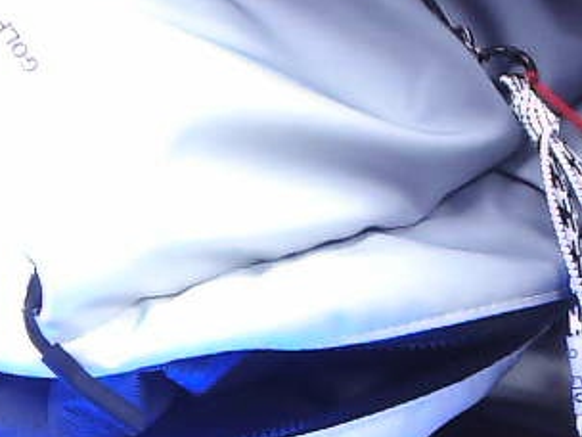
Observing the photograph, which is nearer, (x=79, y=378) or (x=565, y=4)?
(x=79, y=378)

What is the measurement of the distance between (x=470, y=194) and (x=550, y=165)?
0.112ft

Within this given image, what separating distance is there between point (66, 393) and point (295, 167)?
11.5 centimetres

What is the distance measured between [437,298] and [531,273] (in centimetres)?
3.4

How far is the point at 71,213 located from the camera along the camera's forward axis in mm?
294

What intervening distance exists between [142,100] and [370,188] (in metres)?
0.090

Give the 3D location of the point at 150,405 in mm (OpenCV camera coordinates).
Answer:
(-49, 65, 299)

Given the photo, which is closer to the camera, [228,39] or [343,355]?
[343,355]

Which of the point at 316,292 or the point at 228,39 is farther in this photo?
the point at 228,39

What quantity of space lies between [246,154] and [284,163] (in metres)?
0.014

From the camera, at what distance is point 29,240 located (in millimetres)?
293

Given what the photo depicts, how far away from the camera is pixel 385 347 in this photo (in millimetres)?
294

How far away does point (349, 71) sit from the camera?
34.1cm

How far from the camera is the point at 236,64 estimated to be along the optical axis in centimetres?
33.2

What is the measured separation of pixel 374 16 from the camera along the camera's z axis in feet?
1.138

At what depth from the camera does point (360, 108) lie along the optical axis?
1.074 feet

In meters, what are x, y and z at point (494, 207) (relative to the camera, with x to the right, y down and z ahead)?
(0.075, -0.004, 0.324)

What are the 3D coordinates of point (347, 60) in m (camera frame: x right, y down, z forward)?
(0.022, -0.062, 0.345)

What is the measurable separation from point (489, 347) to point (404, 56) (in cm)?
11.5

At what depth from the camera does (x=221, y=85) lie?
0.323 metres

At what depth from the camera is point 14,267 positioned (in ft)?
0.979
